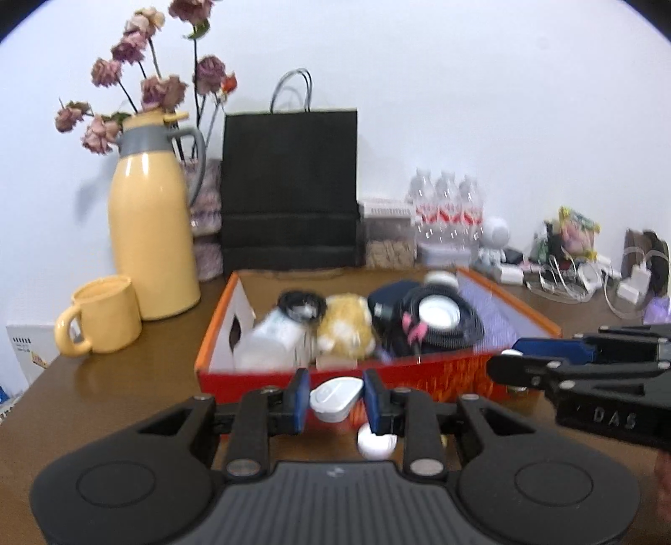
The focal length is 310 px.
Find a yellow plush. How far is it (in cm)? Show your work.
Location: (345, 327)
Opposite edges: (318, 326), (371, 326)
Apparent span = 371 − 318 = 53 px
True span ≈ 5.2 cm
Distance from the camera = focal length × true span ÷ apparent span = 310 × 5.2 ÷ 53 = 30.4 cm
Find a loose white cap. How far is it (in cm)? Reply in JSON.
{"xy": [376, 445], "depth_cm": 21.5}
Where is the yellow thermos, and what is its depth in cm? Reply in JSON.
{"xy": [153, 234], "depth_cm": 38.2}
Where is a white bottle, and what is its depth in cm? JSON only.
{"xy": [268, 350], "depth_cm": 24.7}
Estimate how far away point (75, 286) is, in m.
0.641
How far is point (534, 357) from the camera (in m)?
0.144
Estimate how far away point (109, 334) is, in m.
0.321
